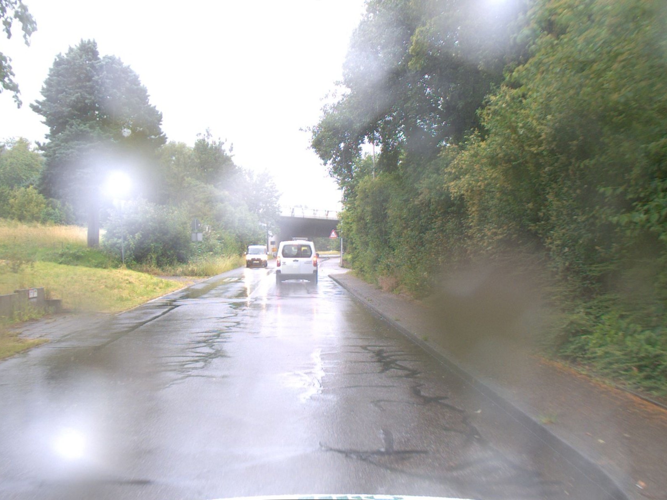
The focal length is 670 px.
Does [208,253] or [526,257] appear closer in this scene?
[526,257]

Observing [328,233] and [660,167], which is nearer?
[660,167]

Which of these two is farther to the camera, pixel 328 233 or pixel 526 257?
pixel 328 233

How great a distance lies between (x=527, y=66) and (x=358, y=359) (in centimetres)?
439

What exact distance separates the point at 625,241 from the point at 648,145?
2073 mm

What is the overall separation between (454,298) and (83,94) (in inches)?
1236

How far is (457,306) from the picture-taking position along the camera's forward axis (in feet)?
43.4

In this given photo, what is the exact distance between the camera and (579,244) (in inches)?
368

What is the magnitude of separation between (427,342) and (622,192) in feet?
12.0

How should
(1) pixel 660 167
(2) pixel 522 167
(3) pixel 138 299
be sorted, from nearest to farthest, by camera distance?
(1) pixel 660 167, (2) pixel 522 167, (3) pixel 138 299

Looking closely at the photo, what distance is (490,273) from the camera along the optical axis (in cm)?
1328

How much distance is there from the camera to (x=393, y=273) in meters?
21.4

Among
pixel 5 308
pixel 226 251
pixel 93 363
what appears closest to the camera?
pixel 93 363

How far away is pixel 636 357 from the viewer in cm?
687

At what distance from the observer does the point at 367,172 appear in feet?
97.2

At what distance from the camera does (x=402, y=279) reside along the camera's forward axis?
20.8 meters

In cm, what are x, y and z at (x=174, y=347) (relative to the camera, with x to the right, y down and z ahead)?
(-257, 150, 1081)

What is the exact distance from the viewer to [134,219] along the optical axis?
117ft

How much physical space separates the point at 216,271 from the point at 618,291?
33039 millimetres

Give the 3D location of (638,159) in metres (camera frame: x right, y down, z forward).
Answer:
(3.35, -0.95, 7.50)

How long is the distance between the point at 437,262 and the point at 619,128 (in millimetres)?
9168

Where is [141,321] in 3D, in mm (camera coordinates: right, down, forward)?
(-4233, 1492, 14712)

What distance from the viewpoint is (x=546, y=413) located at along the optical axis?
5764 mm
